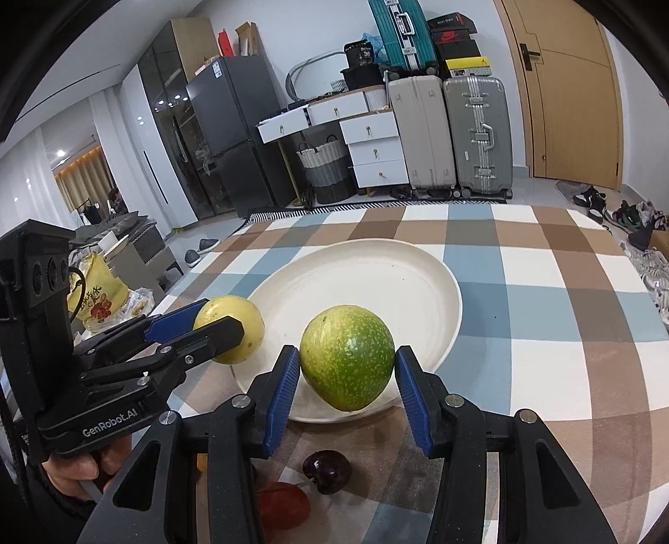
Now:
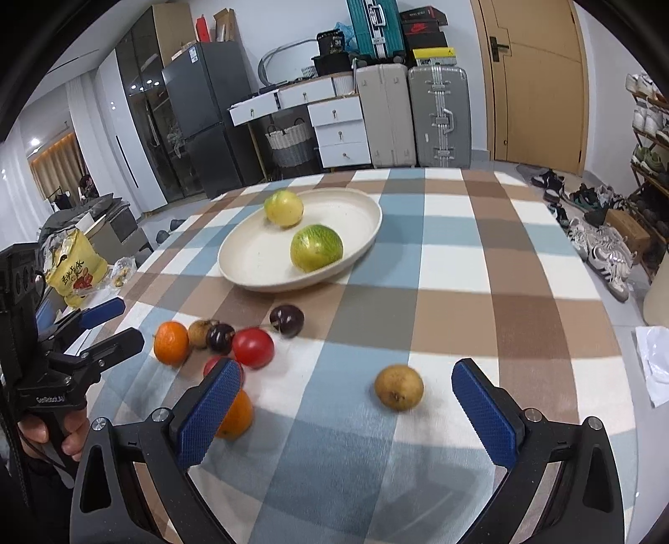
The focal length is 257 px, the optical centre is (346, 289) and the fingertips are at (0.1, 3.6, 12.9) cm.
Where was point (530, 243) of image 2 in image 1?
[628, 328]
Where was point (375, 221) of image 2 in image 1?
[450, 303]
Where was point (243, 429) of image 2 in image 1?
out of view
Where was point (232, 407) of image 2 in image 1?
out of view
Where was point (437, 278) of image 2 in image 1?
[532, 398]
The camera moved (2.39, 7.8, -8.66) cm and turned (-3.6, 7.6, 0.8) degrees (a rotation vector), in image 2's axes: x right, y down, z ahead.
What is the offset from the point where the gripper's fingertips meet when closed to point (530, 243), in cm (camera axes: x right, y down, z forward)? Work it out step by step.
Match in image 1: (628, 328)
Lens distortion: too large to triangulate
Depth by eye ~ 24.9 cm
Right of the camera ~ 22.3 cm
Down from the camera ~ -5.5 cm
Offset = (right, down, depth) - fingertips = (22.3, -5.5, 24.9) - (0.1, 3.6, 12.9) = (22.2, -9.1, 12.0) cm
Is that point where the fingertips would close? no
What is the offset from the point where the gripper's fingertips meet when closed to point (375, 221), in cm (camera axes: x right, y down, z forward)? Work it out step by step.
Match in image 1: (450, 303)
Lens distortion: small
Corrected for the turn = (450, 303) rotated by (3.6, -7.6, -0.8) degrees = (412, 285)
Parallax in y = 285 - 221 = 64 px
Pixels from centre = 285 - 289 = -4 px
Depth = (focal length * move down - pixels from centre * move ahead) / parallax = (257 * 7.8 - (-4) * (-8.66)) / 64 = (2004.6 - 34.64) / 64 = 1969.96 / 64 = 30.8 cm
Right of the camera ~ 3.6 cm
Down from the camera ~ -8.3 cm
Offset = (right, down, depth) - fingertips = (3.6, -8.3, 30.8) - (0.1, 3.6, 12.9) = (3.5, -11.9, 17.9) cm
Is that point where the fingertips would close? no
